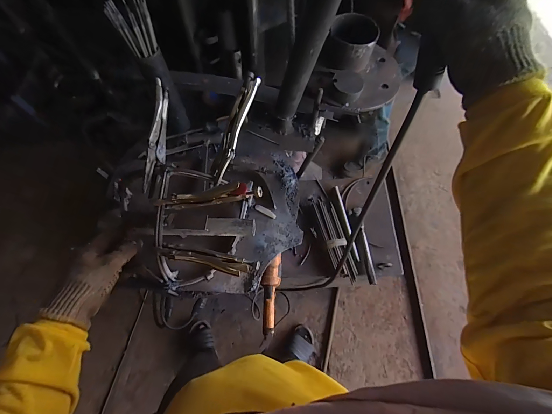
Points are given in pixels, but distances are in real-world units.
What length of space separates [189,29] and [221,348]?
1.162 m

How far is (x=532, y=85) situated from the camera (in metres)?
0.233

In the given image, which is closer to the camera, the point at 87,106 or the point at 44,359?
the point at 44,359

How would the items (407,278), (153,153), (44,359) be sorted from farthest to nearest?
(407,278) > (153,153) > (44,359)

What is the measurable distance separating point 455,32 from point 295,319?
1.209 meters

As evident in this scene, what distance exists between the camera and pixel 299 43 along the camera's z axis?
1.561 ft

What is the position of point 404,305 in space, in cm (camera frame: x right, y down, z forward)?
(57.1, 43.9, 127.0)

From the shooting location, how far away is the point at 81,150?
60.05 inches

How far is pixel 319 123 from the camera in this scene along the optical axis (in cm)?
82.0

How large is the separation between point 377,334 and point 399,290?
8.70 inches

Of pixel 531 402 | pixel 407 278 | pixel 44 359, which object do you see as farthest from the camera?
pixel 407 278

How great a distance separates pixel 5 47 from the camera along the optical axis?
1355 mm

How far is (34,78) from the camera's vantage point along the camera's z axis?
1394 millimetres

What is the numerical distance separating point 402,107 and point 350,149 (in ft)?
1.236

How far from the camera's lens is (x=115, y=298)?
1.217 metres

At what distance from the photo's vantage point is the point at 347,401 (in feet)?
0.763

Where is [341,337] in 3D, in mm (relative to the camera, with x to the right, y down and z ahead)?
(285, 573, 1241)

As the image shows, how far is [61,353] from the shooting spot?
1.035 ft

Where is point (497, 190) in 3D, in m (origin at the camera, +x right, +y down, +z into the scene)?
(0.197, -0.015, 0.251)

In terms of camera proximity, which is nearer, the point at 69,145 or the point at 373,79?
the point at 373,79

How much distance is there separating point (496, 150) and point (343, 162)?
51.12 inches

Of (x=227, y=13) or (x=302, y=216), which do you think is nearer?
(x=227, y=13)

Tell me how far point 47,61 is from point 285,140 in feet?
5.054
